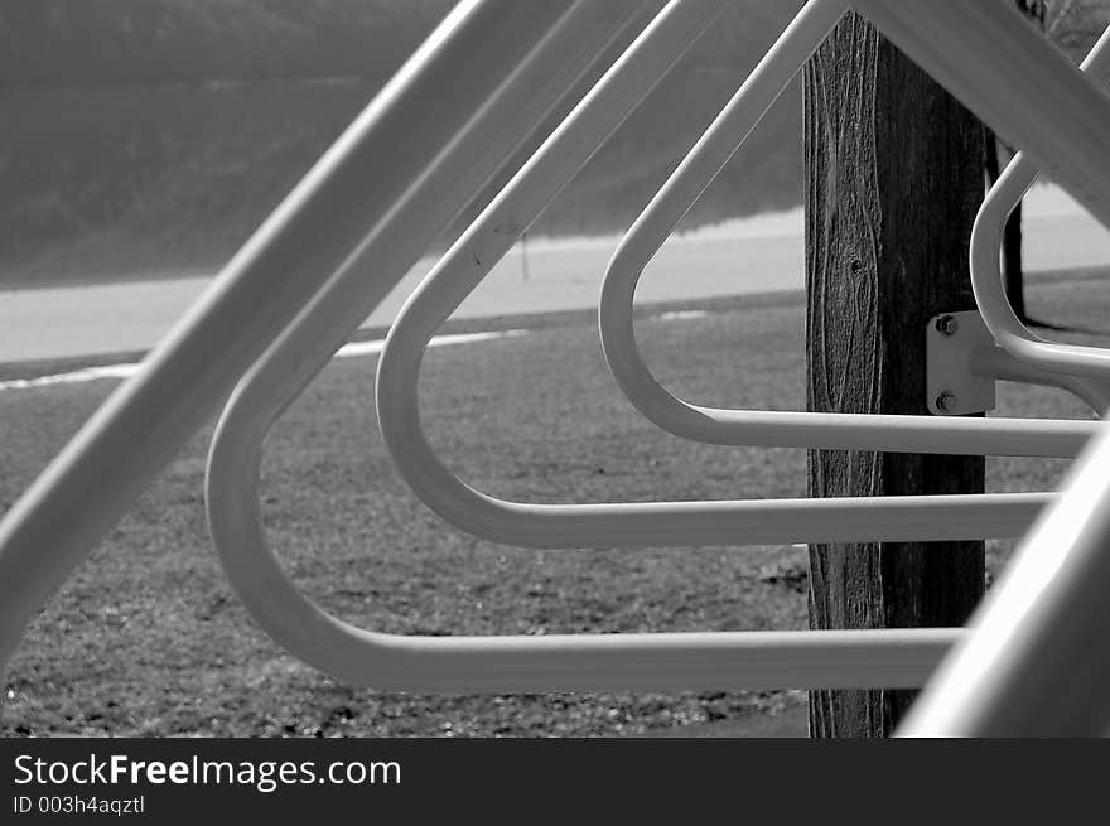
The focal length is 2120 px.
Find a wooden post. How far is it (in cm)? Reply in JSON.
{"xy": [881, 327], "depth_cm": 198.7}
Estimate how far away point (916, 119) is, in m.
1.96
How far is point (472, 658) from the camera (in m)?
1.24
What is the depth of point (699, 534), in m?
1.34
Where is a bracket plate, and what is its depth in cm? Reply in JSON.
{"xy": [956, 365], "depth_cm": 198.3}
